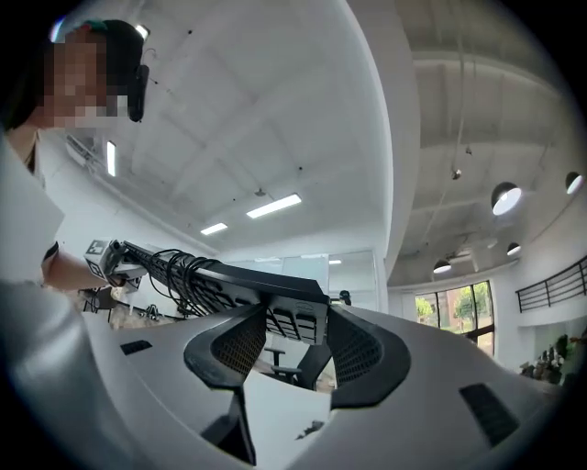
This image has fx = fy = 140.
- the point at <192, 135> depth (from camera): 6.8 ft
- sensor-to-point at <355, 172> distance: 8.3 ft
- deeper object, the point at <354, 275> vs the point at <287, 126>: the point at <354, 275>
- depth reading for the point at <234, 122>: 6.4 ft
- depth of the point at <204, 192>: 11.5 ft
